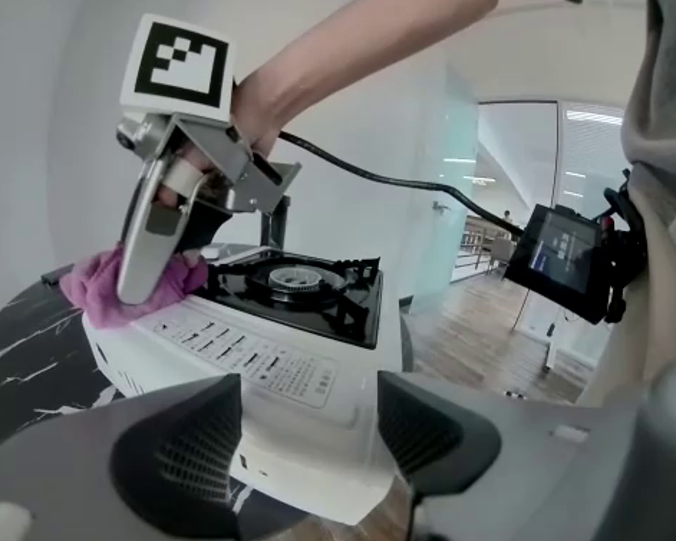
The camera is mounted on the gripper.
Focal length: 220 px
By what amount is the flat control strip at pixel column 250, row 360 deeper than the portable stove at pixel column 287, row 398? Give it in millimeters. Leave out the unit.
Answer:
21
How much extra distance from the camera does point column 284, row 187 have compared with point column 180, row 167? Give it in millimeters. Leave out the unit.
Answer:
76
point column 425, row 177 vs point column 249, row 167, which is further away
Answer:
point column 425, row 177
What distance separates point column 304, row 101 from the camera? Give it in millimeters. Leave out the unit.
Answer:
157
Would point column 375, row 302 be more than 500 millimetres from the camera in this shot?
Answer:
No
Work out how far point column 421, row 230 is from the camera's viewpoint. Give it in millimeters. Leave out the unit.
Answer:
1840
